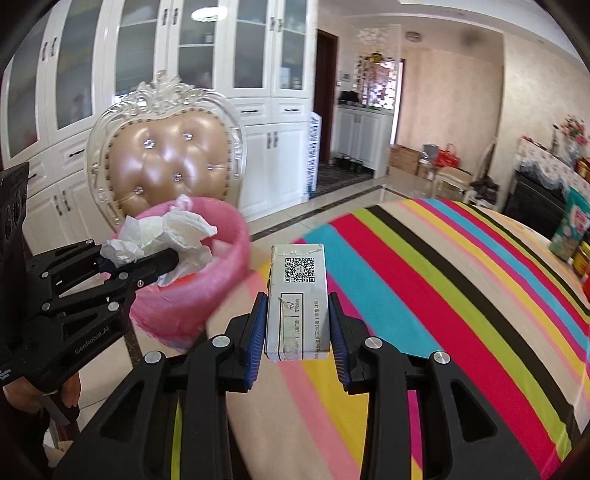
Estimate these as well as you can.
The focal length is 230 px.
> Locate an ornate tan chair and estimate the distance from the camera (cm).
(166, 155), 53.9 centimetres
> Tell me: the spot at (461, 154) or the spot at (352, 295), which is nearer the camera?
spot at (352, 295)
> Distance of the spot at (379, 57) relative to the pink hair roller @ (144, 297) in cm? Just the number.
not visible
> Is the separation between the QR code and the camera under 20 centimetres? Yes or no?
yes
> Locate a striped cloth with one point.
(424, 295)
